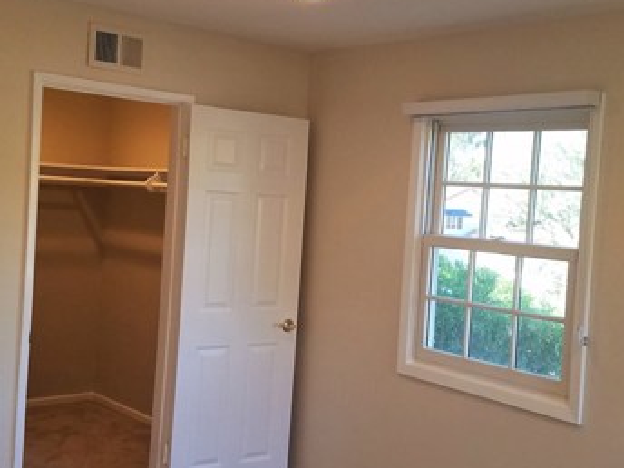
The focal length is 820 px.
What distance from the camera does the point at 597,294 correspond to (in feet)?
10.1

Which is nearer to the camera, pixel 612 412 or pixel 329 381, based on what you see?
pixel 612 412

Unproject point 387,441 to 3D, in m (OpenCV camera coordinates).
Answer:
(0.36, 0.98, 3.90)

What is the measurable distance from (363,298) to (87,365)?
2725mm

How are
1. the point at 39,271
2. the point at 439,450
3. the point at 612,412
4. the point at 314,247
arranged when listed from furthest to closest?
the point at 39,271 → the point at 314,247 → the point at 439,450 → the point at 612,412

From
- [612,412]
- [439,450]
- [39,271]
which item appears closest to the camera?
[612,412]

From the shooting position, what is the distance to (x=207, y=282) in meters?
3.98

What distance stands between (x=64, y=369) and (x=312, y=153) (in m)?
2.68

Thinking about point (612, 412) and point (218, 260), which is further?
point (218, 260)

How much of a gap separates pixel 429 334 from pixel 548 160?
0.99m

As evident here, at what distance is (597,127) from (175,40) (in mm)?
1959

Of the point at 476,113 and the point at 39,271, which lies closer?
the point at 476,113

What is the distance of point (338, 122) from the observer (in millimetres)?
4227

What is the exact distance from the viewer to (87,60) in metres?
3.60

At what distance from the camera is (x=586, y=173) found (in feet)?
10.2

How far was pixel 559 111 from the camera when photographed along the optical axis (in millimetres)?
3232

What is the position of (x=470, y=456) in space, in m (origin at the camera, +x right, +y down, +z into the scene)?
(0.68, 0.95, 3.52)

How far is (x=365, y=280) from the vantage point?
4.05 m

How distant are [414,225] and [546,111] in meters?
0.83

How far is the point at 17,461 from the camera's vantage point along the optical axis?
11.7 feet

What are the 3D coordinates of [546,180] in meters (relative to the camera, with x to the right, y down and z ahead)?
(0.95, -0.22, 3.31)

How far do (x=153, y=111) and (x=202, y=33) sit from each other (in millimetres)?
1539

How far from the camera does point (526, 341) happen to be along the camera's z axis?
11.0ft
